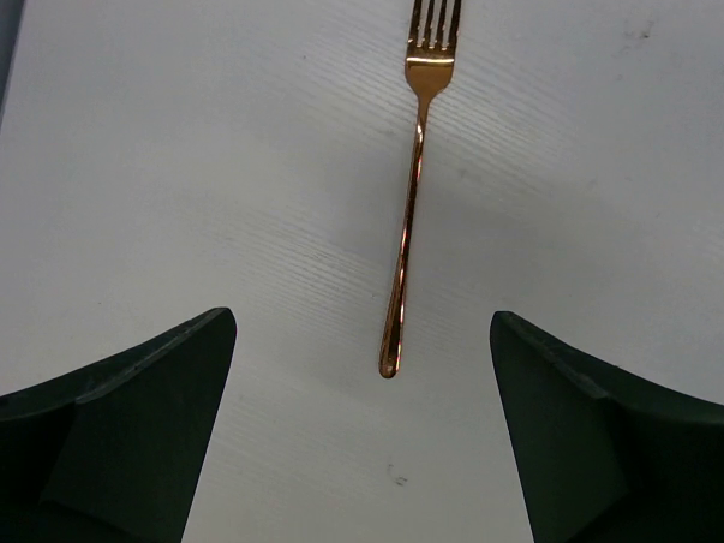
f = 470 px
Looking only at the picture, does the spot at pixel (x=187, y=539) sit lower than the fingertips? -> Yes.
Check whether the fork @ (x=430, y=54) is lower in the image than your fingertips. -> No.
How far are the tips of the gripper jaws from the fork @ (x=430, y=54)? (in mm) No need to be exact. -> I'd put it at 144 millimeters.
